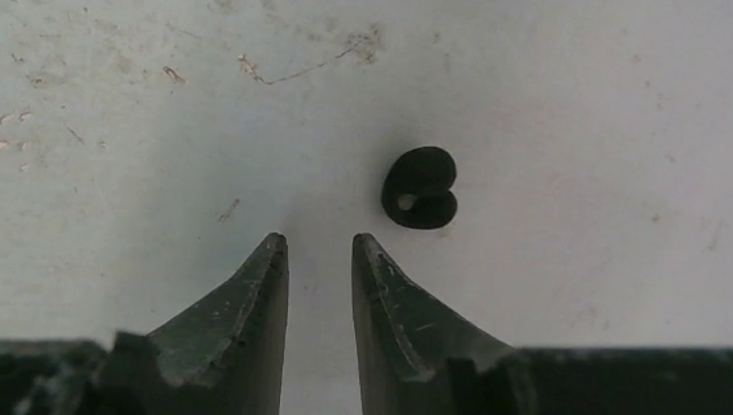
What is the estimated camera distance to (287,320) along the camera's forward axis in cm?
16.6

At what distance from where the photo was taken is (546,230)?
0.226 meters

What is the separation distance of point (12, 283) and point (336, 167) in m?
0.083

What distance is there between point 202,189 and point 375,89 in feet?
0.179

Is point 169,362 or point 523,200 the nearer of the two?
point 169,362

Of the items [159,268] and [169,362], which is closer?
[169,362]

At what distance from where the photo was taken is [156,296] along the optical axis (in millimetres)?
139

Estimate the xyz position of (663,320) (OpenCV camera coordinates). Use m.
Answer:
(0.157, 0.060, 0.318)

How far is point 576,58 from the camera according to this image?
0.201 m

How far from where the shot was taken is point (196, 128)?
0.424ft

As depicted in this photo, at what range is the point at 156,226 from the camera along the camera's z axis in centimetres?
13.2

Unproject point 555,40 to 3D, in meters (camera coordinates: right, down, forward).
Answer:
(0.062, -0.056, 0.191)

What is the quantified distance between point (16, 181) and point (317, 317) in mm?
92

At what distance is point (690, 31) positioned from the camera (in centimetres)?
23.6

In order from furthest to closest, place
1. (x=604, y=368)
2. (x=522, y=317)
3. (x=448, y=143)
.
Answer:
1. (x=522, y=317)
2. (x=448, y=143)
3. (x=604, y=368)

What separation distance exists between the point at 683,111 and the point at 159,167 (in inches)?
8.95

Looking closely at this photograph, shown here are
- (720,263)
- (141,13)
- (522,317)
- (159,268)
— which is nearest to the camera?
(141,13)

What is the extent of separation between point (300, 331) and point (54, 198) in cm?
8.1

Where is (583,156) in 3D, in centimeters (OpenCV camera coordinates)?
(8.2, -2.0, 22.4)

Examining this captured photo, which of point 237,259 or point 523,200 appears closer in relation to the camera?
point 237,259

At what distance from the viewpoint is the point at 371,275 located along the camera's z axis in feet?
0.368

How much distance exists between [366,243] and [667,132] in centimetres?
18.0

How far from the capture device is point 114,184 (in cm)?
12.3
